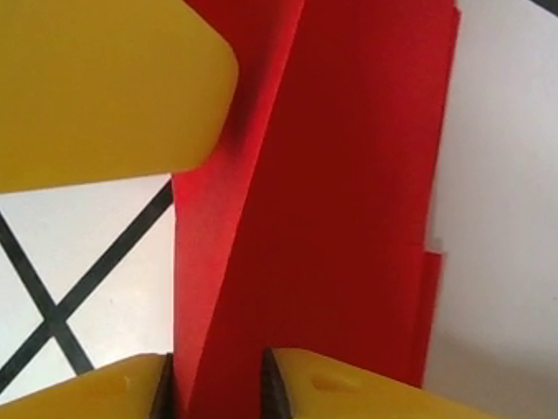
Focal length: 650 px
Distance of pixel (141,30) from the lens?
2.5 in.
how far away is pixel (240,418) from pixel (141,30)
2.3 in.
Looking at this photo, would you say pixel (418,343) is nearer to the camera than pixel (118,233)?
Yep.
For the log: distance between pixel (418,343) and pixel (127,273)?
2.1 in.
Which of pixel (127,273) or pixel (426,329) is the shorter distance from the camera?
Pixel (426,329).
